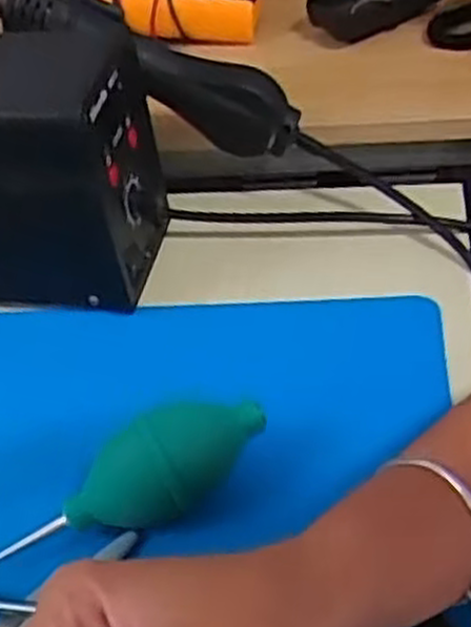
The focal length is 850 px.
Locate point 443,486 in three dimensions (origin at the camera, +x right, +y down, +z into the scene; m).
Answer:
(0.081, 0.068, 0.323)

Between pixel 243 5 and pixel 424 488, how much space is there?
46.0 centimetres

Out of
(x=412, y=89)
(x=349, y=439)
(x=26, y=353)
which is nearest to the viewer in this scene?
(x=349, y=439)

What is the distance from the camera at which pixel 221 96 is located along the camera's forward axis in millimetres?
548

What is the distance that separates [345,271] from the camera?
588mm

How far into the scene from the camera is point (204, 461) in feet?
1.31

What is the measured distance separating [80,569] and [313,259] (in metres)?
0.35

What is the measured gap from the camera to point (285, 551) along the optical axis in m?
0.29

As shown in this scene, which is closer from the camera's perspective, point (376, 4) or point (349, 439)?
point (349, 439)

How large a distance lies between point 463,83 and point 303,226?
161 mm

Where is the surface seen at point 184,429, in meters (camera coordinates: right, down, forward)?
(-0.024, 0.055, 0.399)

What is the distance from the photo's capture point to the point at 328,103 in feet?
2.01

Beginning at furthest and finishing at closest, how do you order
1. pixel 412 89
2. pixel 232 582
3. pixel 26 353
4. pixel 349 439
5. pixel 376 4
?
1. pixel 376 4
2. pixel 412 89
3. pixel 26 353
4. pixel 349 439
5. pixel 232 582

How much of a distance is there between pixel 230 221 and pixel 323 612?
0.34m

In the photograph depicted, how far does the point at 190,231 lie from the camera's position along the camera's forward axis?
1.918 ft

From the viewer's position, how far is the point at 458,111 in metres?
0.58

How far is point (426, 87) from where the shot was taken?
0.62 meters

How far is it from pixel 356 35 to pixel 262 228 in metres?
0.20

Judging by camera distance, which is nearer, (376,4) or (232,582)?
(232,582)

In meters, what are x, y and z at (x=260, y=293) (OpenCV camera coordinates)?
(0.018, -0.013, 0.608)

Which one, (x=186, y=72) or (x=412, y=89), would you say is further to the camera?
(x=412, y=89)

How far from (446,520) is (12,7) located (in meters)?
0.41

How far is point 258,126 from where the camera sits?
0.56 meters
